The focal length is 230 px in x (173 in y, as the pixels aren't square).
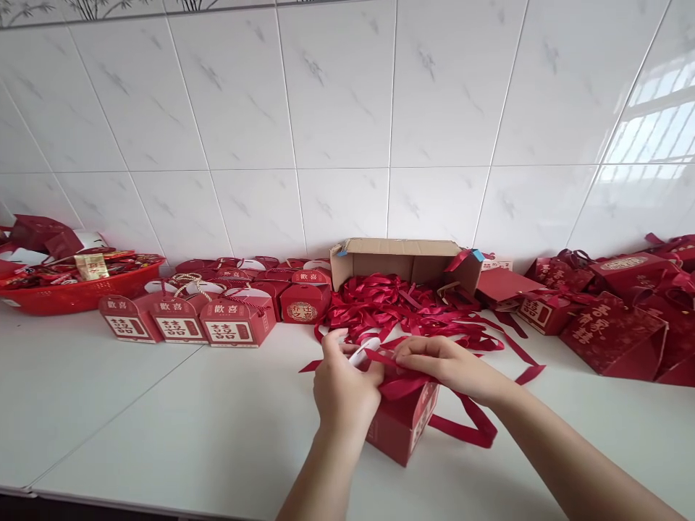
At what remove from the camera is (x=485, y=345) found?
16.00 inches

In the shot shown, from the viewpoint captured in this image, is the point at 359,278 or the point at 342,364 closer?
the point at 342,364

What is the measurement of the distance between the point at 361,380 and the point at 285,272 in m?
0.44

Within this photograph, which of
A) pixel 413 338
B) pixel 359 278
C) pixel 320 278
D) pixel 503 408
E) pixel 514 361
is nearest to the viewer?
pixel 503 408

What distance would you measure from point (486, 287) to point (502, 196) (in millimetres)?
327

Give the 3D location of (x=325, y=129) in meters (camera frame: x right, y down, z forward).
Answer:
(-0.054, -0.435, 0.577)

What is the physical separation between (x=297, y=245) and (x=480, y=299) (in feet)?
1.88

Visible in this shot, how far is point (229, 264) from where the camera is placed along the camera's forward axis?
727mm

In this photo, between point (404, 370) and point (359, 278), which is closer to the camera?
point (404, 370)

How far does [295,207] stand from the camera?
69.4cm

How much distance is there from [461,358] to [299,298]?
36.1 centimetres

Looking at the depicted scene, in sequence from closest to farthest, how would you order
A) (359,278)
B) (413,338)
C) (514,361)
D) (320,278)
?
(413,338) → (514,361) → (320,278) → (359,278)

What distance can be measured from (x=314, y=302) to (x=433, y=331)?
0.27 m

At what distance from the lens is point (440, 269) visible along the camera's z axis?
696 millimetres

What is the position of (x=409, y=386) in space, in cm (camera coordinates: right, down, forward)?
(6.0, 16.3, 21.8)

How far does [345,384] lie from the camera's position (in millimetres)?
229

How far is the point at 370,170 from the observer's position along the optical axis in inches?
23.95

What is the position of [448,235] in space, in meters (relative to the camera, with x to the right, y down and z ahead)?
(0.296, -0.096, 0.654)

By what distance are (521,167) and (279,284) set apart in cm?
72.4

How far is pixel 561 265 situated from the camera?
1.871 ft

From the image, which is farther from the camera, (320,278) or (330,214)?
(330,214)

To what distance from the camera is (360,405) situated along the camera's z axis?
0.22 meters

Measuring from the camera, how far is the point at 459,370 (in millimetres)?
208
